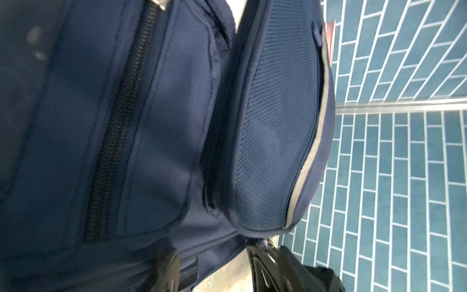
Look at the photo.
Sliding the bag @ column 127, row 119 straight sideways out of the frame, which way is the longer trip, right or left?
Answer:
Right
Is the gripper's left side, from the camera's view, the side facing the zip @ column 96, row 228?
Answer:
Yes
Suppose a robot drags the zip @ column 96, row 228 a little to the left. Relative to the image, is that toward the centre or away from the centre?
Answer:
Away from the centre
